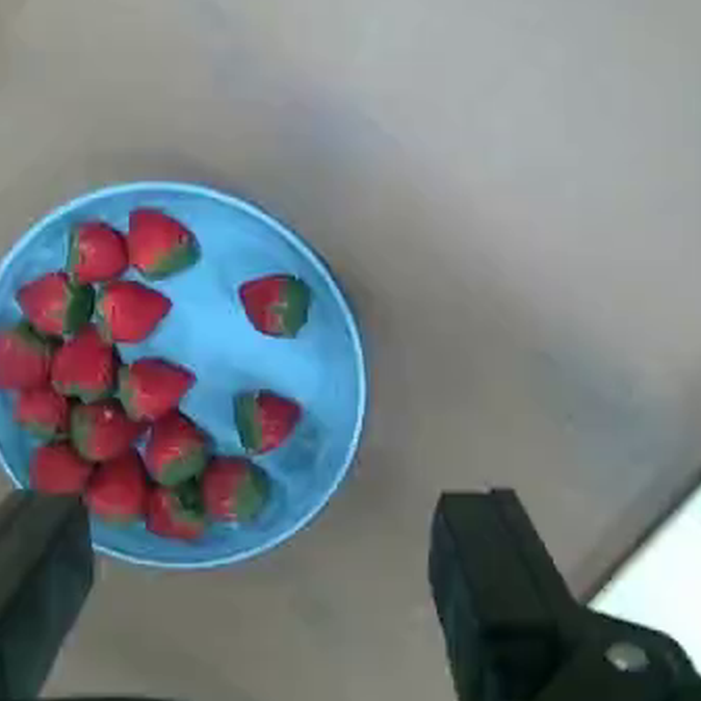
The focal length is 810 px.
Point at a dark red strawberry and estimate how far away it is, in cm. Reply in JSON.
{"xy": [277, 300], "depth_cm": 37.4}
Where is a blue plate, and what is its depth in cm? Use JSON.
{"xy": [319, 367], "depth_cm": 40.6}
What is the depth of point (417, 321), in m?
0.40
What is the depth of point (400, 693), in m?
0.44
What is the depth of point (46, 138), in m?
0.41
